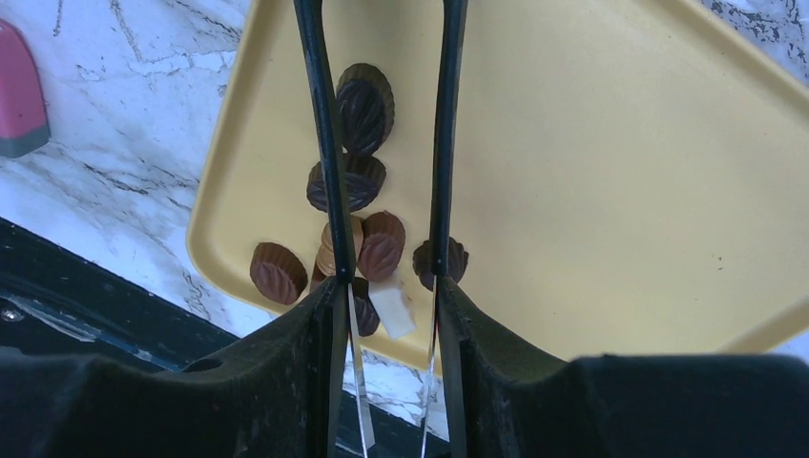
- If your eyes travel up the frame, which of the brown chocolate seen at [462, 258] or the marble seen at [133, 56] is the final one they meet? Return JSON.
- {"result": "the marble"}
- To switch this shot from landscape to portrait, suppose you rotate it a quarter turn to the right, clockwise. Would the marble seen at [133, 56] then sit below or above the brown chocolate seen at [462, 258]? Return JSON.
- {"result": "above"}
- Should the operator aim the camera further left or right to frame the tray seen at [631, 202] in the middle? Return JSON.
- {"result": "right"}
- To shift a digital zoom from framing the marble seen at [133, 56] to framing the brown chocolate seen at [462, 258], which horizontal direction must the view pan in the image, right or left? Return JSON.
- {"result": "right"}
- If the photo is cropped starting at the lower edge, would the brown chocolate seen at [462, 258] be removed before the marble seen at [133, 56]? Return JSON.
- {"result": "yes"}
